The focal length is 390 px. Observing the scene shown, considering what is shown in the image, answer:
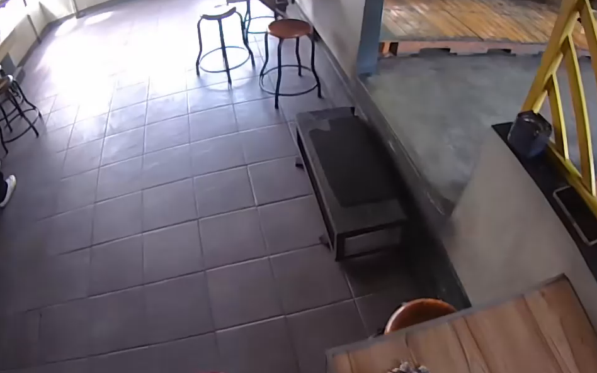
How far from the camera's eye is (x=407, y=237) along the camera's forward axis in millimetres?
1689

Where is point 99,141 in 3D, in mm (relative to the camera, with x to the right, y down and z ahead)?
(-1363, -347, 2412)

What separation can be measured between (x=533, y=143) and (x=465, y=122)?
3.112 ft

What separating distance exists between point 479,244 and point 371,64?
1.248m

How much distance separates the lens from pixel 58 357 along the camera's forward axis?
1.356 metres

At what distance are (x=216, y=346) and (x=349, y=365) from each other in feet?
3.066

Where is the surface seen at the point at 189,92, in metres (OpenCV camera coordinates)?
(-0.815, -0.721, 2.769)

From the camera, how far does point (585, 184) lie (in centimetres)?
82.1

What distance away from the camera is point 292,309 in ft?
5.063

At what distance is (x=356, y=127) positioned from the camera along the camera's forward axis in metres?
1.983

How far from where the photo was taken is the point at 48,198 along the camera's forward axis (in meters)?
2.085

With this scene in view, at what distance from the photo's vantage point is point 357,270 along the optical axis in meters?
1.700

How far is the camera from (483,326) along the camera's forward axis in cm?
69.2

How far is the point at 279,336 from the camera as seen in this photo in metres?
1.459

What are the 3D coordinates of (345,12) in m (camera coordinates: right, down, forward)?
(0.248, -0.972, 1.980)
